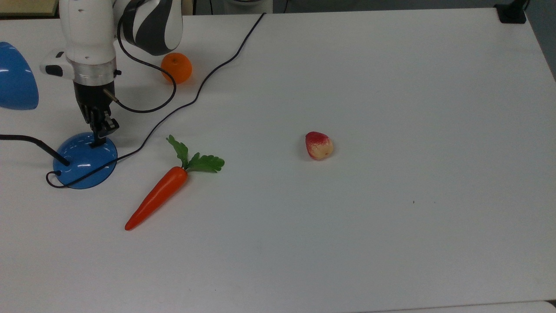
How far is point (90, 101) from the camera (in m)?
0.764
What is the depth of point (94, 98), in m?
0.762
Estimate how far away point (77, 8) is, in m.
0.635
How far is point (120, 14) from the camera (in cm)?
71.4
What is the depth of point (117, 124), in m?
0.811
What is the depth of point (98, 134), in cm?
84.7
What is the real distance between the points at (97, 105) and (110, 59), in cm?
10.5
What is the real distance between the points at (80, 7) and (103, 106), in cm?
20.8
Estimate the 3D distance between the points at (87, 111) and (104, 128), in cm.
5.6
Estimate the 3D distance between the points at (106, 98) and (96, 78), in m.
0.059
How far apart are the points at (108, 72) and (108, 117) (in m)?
0.107
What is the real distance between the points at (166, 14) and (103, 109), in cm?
23.6
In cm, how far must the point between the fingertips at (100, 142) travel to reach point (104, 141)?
1.9
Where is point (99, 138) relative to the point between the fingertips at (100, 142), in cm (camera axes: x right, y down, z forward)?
1.0, -0.9, -2.5
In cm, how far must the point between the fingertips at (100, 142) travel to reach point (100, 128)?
5.2
